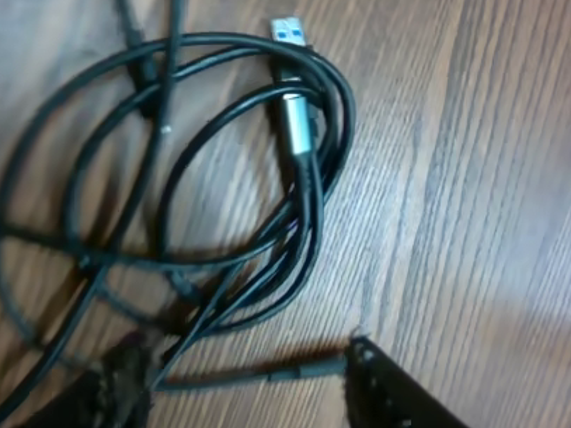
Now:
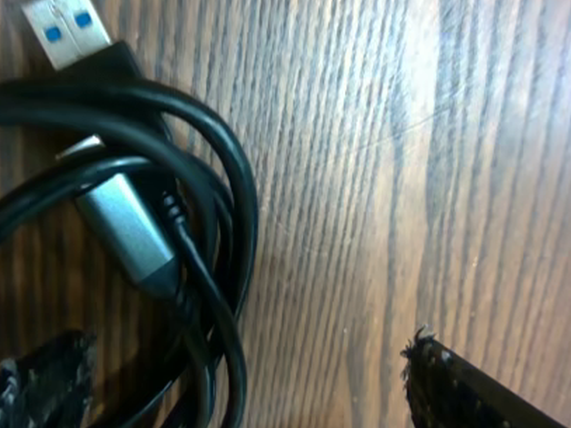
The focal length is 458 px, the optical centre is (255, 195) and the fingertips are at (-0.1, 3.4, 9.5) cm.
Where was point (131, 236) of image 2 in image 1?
[296, 130]
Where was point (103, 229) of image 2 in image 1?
[288, 122]
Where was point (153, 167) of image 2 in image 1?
[317, 98]
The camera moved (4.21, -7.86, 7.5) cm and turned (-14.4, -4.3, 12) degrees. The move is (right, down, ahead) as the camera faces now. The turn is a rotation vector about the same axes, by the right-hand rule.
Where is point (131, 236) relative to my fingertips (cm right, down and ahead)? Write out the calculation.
Same point in image 1: (296, 130)
Lens distortion: small
Corrected for the turn = (296, 130) rotated by (14.4, 4.3, -12) degrees = (307, -7)
Disparity in y = -7 - 236 = -243 px
Pixels from centre = -7 - 195 = -202 px
Depth = (focal length · move down - pixels from centre · move ahead) / disparity = (458 · (-7.86) - (-202) · 7.5) / (-243) = (-3599.88 - (-1515)) / (-243) = -2084.88 / (-243) = 8.6 cm
Right of the camera = (x - centre x) · depth / focal length = (131 - 255) · 8.6 / 458 = -2.3 cm
Down from the camera = (y - centre y) · depth / focal length = (236 - 195) · 8.6 / 458 = 0.8 cm
Offset = (right, down, depth) - fingertips = (-2.3, 0.8, 8.6) - (-0.1, 3.4, 9.5) = (-2.2, -2.6, -0.9) cm
Would the fingertips close on that exact spot? no
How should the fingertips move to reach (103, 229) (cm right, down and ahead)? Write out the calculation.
Same point in image 1: (288, 122)
Lens distortion: small
Corrected for the turn = (288, 122) rotated by (14.4, 4.3, -12) degrees = (297, -14)
Disparity in y = -14 - 229 = -243 px
Pixels from centre = -14 - 195 = -209 px
Depth = (focal length · move down - pixels from centre · move ahead) / disparity = (458 · (-7.86) - (-209) · 7.5) / (-243) = (-3599.88 - (-1567.5)) / (-243) = -2032.38 / (-243) = 8.4 cm
Right of the camera = (x - centre x) · depth / focal length = (103 - 255) · 8.4 / 458 = -2.8 cm
Down from the camera = (y - centre y) · depth / focal length = (229 - 195) · 8.4 / 458 = 0.6 cm
Offset = (right, down, depth) - fingertips = (-2.8, 0.6, 8.4) - (-0.1, 3.4, 9.5) = (-2.7, -2.8, -1.1) cm
Would the fingertips close on that exact spot? no
